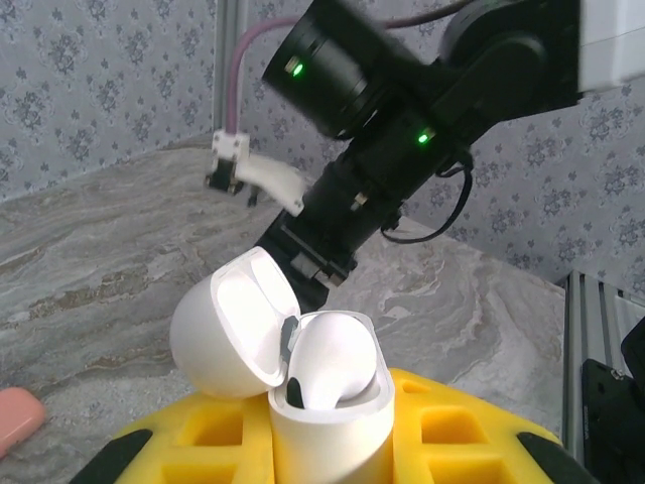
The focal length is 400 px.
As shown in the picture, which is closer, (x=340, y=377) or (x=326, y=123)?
(x=340, y=377)

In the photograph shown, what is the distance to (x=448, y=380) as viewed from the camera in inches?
16.74

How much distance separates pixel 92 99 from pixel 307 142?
0.386 meters

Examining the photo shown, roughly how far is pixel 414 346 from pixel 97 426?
1.058 feet

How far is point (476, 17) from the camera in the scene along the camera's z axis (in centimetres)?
18.7

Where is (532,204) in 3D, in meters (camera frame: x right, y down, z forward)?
(0.352, -0.063, 0.652)

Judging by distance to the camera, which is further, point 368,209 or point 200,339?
point 368,209

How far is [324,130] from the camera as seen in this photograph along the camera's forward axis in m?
0.234

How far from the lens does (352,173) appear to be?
0.812 feet

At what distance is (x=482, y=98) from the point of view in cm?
19.7

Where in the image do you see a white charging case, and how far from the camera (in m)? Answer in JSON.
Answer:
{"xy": [328, 428], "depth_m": 0.058}

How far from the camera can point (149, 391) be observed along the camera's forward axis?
34.8 cm

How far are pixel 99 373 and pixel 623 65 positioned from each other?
1.422ft

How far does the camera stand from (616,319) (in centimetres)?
57.1

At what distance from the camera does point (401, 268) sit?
0.570 metres

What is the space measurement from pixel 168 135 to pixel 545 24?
70.6 centimetres

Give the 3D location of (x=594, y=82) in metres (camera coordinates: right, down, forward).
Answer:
(0.137, -0.080, 0.195)

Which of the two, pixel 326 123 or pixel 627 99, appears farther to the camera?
pixel 627 99
